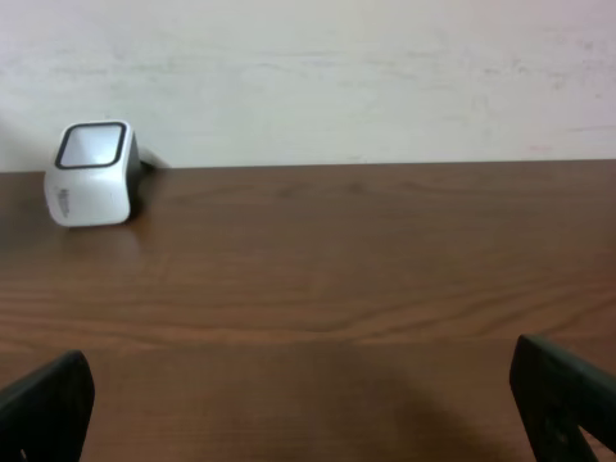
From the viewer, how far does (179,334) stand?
0.33 metres

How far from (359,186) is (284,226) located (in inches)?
5.49

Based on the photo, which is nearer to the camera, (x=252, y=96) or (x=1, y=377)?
(x=1, y=377)

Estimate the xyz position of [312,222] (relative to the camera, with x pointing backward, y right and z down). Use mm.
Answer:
(-475, 5, -10)

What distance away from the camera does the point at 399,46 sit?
540mm

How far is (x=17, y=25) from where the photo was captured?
499 millimetres

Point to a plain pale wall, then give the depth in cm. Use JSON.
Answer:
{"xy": [399, 64], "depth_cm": 55.1}

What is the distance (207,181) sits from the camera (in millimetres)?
565

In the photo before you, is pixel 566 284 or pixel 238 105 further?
pixel 238 105

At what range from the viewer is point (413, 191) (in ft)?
1.78

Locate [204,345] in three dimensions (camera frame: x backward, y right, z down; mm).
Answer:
(-317, -80, 88)

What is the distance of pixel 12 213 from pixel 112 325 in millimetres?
272

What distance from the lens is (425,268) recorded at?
0.40m

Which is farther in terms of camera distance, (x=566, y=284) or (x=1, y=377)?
(x=566, y=284)

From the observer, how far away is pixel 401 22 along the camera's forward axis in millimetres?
525

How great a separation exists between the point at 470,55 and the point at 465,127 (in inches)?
3.80

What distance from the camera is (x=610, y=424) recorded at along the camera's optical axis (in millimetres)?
68

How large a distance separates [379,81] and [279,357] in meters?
0.40
